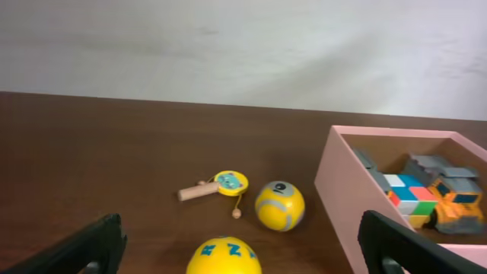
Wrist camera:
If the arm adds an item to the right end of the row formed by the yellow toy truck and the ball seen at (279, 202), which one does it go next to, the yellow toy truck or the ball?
the yellow toy truck

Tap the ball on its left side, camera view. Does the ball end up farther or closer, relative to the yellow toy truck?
closer

